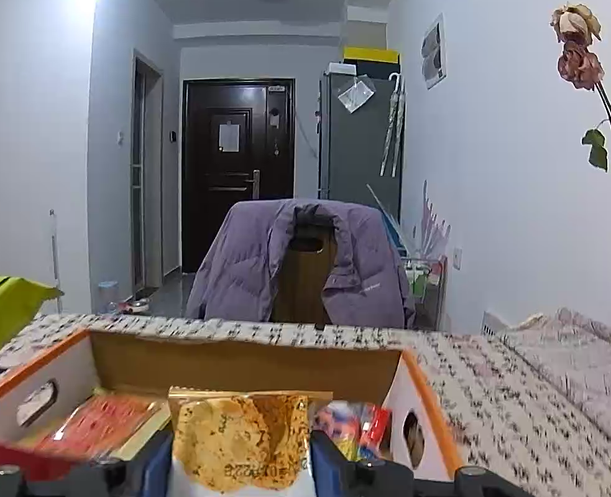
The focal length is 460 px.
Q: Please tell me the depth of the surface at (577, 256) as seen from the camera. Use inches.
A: 40.5
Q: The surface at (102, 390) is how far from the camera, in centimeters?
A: 43.7
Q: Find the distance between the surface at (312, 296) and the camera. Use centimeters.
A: 127.0
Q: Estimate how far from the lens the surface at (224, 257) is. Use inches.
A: 49.9
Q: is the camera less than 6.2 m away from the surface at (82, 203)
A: yes
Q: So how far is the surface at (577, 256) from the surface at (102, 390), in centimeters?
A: 108.9
